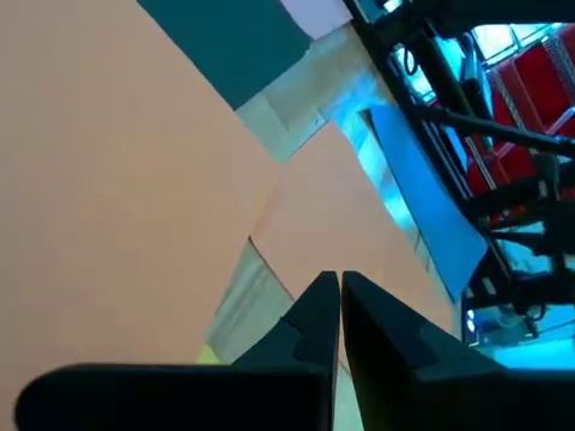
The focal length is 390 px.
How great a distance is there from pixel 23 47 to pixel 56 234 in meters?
0.095

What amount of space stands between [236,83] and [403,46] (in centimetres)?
49.0

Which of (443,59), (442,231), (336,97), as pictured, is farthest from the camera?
(443,59)

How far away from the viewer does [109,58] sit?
0.226 m

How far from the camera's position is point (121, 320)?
0.588 feet

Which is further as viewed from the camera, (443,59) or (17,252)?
(443,59)

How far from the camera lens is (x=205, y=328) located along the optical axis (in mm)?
212

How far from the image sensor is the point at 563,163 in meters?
0.646

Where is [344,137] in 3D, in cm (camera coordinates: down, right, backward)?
(-9.0, 6.5, -44.5)

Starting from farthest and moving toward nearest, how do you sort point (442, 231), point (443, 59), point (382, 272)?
point (443, 59), point (442, 231), point (382, 272)

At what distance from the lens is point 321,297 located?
0.083 meters

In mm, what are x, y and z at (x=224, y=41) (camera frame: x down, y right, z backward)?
(-145, -52, -324)

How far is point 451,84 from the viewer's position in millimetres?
1041

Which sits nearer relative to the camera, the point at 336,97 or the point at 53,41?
the point at 53,41

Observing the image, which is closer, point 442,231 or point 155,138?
point 155,138

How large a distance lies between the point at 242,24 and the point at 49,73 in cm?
20.7

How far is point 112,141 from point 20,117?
42mm

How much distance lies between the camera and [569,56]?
9.052ft

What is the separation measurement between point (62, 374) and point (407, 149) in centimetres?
64.0

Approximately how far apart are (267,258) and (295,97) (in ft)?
0.613

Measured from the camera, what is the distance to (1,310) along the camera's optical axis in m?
0.146

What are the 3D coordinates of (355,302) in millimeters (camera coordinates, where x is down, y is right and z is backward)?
(18, 14, -82)

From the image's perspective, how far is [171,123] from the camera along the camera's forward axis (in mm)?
246
